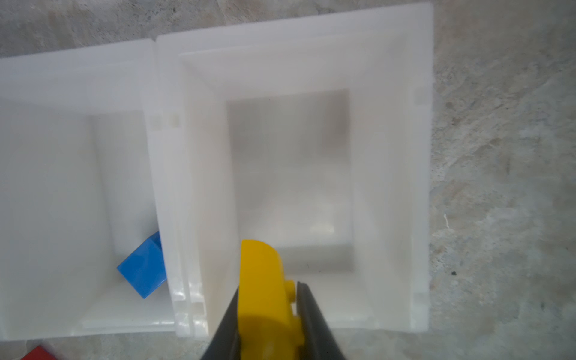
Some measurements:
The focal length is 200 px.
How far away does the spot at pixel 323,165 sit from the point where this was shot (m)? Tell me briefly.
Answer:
From where the picture was taken, the spot at pixel 323,165 is about 0.169 metres away.
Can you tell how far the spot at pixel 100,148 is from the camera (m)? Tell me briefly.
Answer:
Seen from the camera, the spot at pixel 100,148 lies at a depth of 0.177 metres.
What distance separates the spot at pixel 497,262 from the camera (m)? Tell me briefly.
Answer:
Along the camera's viewing axis, the spot at pixel 497,262 is 0.170 metres out.
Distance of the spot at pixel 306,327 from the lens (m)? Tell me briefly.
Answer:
Looking through the camera, the spot at pixel 306,327 is about 0.067 metres away.
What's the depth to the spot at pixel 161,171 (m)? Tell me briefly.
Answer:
The distance between the lens and the spot at pixel 161,171 is 0.098 metres.
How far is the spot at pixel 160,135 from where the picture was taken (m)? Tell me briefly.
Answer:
The spot at pixel 160,135 has a depth from the camera of 0.096 metres.
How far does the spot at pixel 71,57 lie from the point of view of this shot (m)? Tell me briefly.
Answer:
The distance between the lens and the spot at pixel 71,57 is 0.095 metres.
